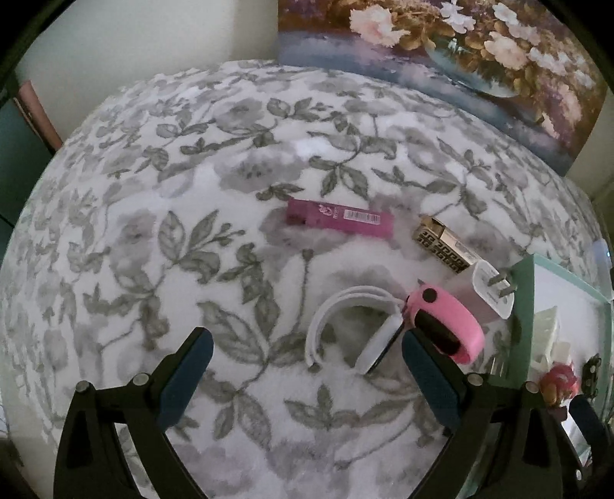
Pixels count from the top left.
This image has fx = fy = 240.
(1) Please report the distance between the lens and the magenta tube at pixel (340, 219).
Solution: About 16.5 centimetres.
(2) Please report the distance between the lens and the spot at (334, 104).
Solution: About 23.5 centimetres.
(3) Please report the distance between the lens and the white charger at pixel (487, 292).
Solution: About 11.4 centimetres.
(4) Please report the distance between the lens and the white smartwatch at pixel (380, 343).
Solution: About 11.7 centimetres.
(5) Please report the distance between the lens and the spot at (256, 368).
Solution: About 13.8 centimetres.
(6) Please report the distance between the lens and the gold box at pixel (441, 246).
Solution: About 15.4 centimetres.
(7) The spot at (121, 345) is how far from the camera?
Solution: About 13.8 centimetres.
